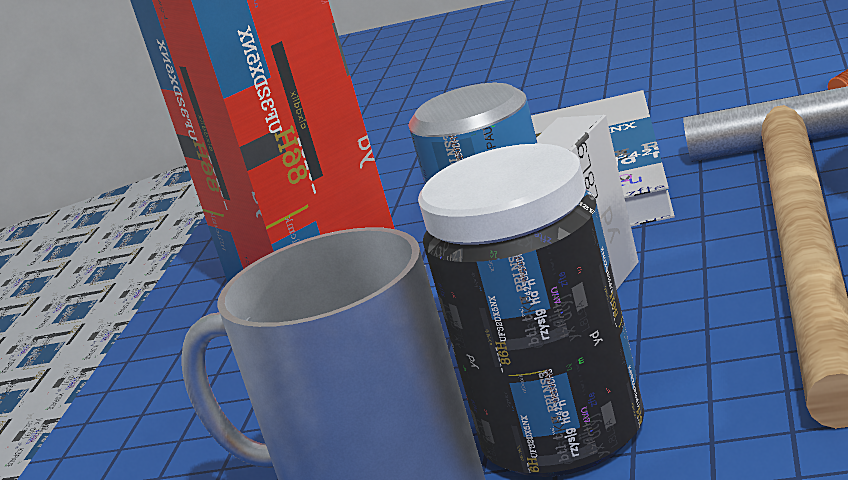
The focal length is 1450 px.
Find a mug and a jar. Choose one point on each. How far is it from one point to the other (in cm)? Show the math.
Mug: at (339, 364), depth ≈ 53.7 cm
Jar: at (532, 309), depth ≈ 55.7 cm
Offset across the image ≈ 7.5 cm
Depth offset = 55.7 - 53.7 = 2.0 cm
Total distance = √(offset across the image² + depth offset²) = √(7.5² + 2.0²) = 7.8 cm
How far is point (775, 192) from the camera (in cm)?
74.3
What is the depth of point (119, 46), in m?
3.622
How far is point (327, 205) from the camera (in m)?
0.811
